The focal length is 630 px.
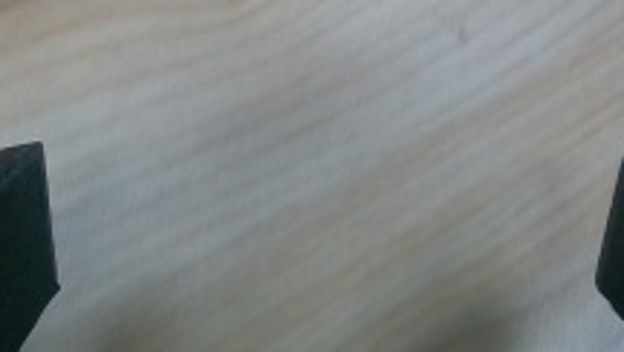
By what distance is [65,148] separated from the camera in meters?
0.125

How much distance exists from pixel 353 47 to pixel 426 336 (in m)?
0.062

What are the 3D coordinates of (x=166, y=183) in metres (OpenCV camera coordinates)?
(-0.029, 0.001, 0.124)

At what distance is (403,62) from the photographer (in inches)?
5.40

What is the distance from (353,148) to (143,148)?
0.043 meters

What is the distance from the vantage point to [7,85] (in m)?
0.130

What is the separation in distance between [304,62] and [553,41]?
0.182 feet

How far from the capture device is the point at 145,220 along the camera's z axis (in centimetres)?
12.1

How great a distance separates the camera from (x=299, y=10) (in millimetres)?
141

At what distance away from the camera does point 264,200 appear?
0.407 ft

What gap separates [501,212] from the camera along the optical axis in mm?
126

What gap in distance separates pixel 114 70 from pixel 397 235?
0.069m

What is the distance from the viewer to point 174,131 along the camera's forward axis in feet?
0.421

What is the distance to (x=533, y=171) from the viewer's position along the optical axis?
5.11 inches

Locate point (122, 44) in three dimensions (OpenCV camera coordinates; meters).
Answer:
(-0.042, -0.029, 0.135)

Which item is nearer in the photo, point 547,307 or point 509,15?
point 547,307

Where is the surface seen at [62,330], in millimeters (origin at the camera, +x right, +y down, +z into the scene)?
(-46, 28, 113)

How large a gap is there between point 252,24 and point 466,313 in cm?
7.5
